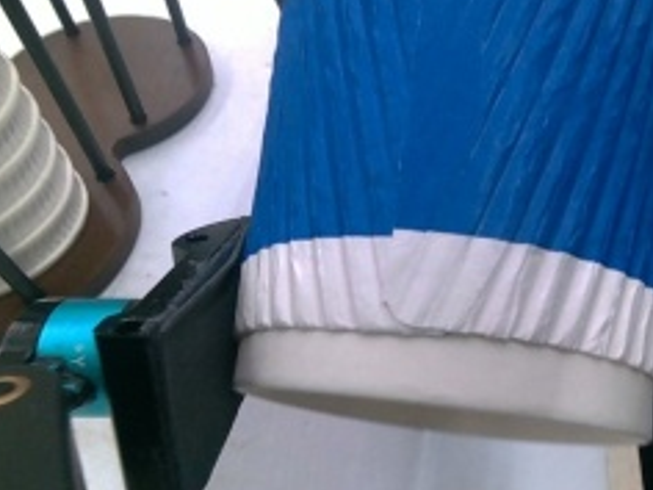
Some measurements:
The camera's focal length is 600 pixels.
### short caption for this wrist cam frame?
Blue and white wrinkled object beside gripper

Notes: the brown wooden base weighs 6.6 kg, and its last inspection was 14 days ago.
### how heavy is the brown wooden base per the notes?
6.6 kg

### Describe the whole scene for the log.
A large object with a wrinkled blue and white covering and a smooth off-white rim fills the right side, next to a black gripper part. A teal cylindrical part is at the lower left. Behind it, a dark brown wooden base with thin dark rods and a ribbed white object sits on a white surface.

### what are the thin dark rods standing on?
A dark brown wooden base

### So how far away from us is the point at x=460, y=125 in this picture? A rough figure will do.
3 inches.

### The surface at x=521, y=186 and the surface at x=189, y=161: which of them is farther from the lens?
The surface at x=189, y=161.

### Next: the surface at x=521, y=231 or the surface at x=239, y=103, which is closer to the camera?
The surface at x=521, y=231.

